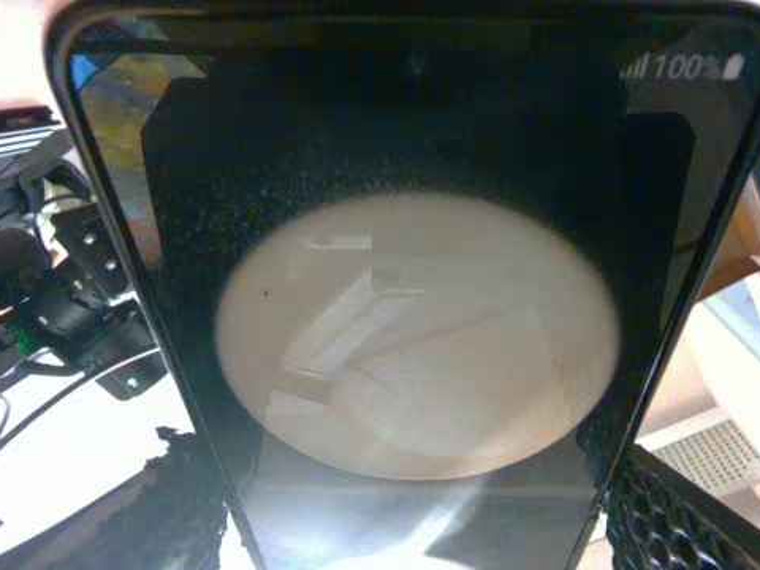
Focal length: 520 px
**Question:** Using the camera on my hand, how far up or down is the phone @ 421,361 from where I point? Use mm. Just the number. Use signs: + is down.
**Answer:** -29

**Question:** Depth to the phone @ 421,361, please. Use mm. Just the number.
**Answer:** 76

